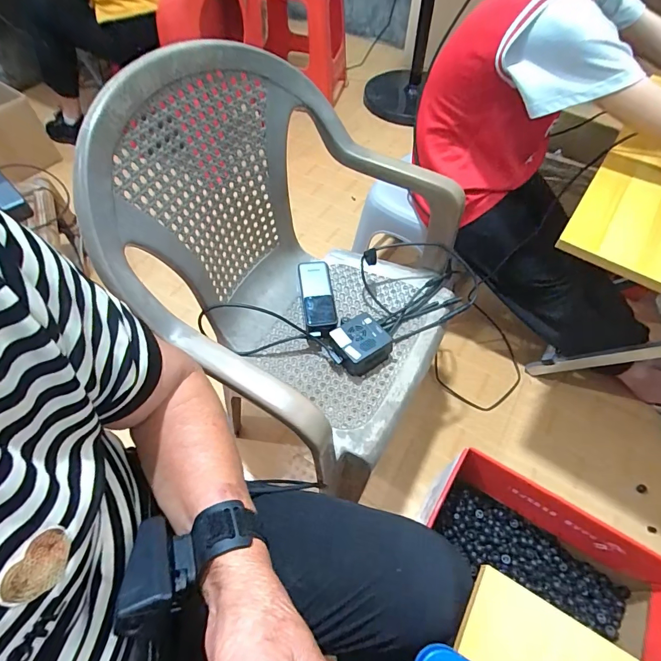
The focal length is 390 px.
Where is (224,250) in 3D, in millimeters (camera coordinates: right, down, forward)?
(-166, -126, 615)

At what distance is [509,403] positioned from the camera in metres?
0.944

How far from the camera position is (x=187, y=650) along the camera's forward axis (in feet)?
1.435

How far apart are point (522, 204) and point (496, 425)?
0.489 metres

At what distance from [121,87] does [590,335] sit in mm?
1001

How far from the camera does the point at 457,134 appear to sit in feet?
2.351

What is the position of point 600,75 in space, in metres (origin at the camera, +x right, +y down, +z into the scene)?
(0.374, -0.353, 0.546)

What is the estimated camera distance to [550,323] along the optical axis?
879 millimetres

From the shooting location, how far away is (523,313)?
2.878ft

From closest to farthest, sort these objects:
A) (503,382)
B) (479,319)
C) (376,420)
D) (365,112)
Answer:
(376,420), (503,382), (479,319), (365,112)

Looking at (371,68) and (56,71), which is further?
(371,68)

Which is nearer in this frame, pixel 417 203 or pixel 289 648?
pixel 289 648

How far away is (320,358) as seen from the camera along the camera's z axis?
2.152ft

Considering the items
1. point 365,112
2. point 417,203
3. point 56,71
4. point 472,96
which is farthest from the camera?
point 365,112

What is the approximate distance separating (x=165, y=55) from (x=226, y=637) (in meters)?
0.546

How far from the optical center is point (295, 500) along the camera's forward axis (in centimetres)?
39.4

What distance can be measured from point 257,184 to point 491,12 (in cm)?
43.8

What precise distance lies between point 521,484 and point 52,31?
1.757 metres

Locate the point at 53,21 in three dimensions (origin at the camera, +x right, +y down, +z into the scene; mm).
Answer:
(-837, -935, 1192)

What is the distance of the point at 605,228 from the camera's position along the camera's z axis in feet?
1.759

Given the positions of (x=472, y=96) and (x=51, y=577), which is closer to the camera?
(x=51, y=577)

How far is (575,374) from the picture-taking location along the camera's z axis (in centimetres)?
98.4

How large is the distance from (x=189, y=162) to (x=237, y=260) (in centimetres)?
17.4
